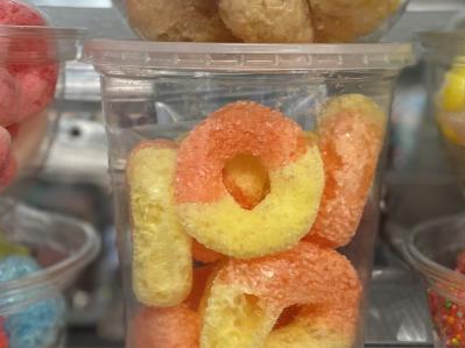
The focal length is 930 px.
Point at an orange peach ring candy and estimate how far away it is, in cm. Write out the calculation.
Pixel: (156, 227)
Endpoints: (148, 141), (164, 305)
Size in pixels = sqrt((164 - 148)**2 + (305 - 141)**2) = 165 px
Actual size ~ 5.7 cm
Distance from the camera = focal length * actual size / size in pixels = 930 * 5.7 / 165 = 32.1 cm
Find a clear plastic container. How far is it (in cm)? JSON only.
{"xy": [246, 235], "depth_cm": 30.8}
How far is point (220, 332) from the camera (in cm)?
31.6
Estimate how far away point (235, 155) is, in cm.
32.5
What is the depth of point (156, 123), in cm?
34.3
